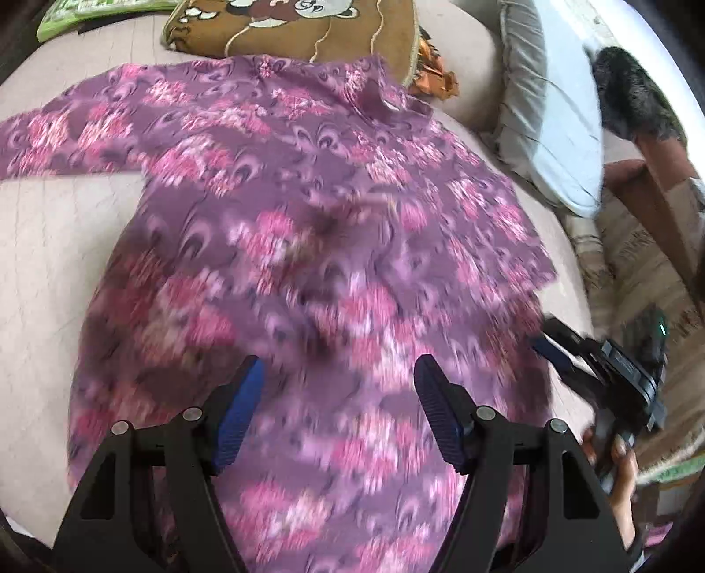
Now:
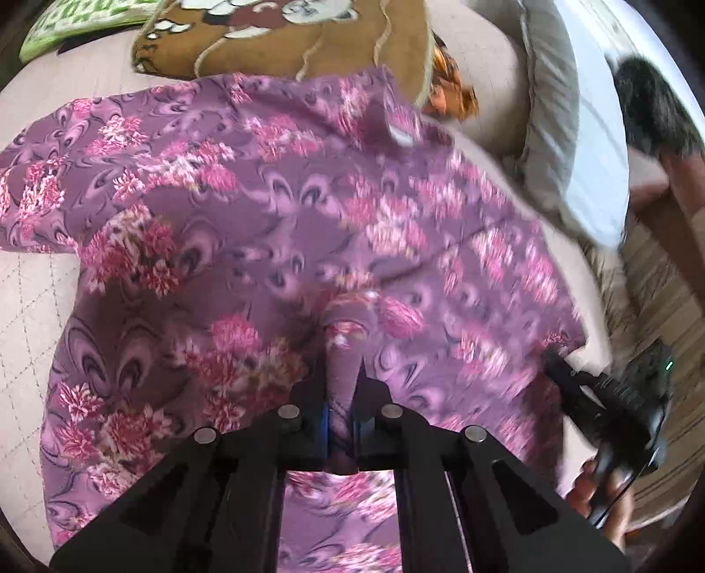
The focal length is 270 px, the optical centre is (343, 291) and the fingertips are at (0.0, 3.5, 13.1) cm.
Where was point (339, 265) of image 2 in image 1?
[348, 187]
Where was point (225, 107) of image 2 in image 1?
[255, 80]
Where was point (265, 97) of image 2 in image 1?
[287, 74]
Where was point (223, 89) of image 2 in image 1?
[253, 66]
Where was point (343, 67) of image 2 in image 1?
[346, 53]
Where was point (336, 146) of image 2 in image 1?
[342, 111]
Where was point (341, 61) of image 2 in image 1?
[344, 49]
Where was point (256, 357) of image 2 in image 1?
[292, 237]
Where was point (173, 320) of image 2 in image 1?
[229, 209]
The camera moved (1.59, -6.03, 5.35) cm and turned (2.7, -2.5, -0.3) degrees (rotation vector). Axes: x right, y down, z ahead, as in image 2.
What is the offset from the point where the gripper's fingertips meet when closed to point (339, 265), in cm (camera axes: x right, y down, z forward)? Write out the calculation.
In image 1: (348, 187)
Lens distortion: too large to triangulate
Estimated depth ≈ 16.0 cm
Right of the camera = (x - centre x) · depth / focal length = (339 - 343) · 16.0 / 270 = -0.2 cm
Down from the camera = (y - centre y) · depth / focal length = (265 - 291) · 16.0 / 270 = -1.5 cm
From the fingertips = (right, down, depth) - fingertips = (-0.2, -1.5, 16.0) - (0.0, 3.5, 13.1) = (-0.2, -5.0, 2.9) cm
Would the fingertips close on that exact spot? no
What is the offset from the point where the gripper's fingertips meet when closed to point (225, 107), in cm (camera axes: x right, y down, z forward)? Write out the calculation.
In image 1: (255, 80)
Lens distortion: large, but it has little effect on this depth
Without the rotation = (255, 80) rotated by (-2.7, 2.5, 0.3) degrees = (272, 102)
Parallax in x = 272 - 225 = 47 px
Pixels from centre = 272 - 343 = -71 px
Depth = (focal length · move right - pixels from centre · move ahead) / parallax = (270 · 1.59 - (-71) · 5.35) / 47 = (429.3 - (-379.85)) / 47 = 809.15 / 47 = 17.2 cm
Right of the camera ≈ -9.9 cm
Down from the camera ≈ -15.4 cm
From the fingertips = (right, down, depth) - fingertips = (-9.9, -15.4, 17.2) - (0.0, 3.5, 13.1) = (-9.9, -18.9, 4.1) cm
Would the fingertips close on that exact spot? no
